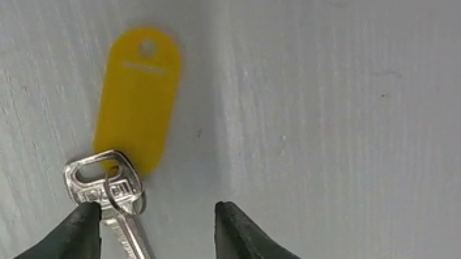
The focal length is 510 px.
Question: Would a small pan to the right move the silver key at (119, 194) closer to the edge of the picture?
Answer: yes

Question: If the silver key at (119, 194) were slid sideways to the farther side edge of the photo, which edge would it reach, left or right?
Answer: right

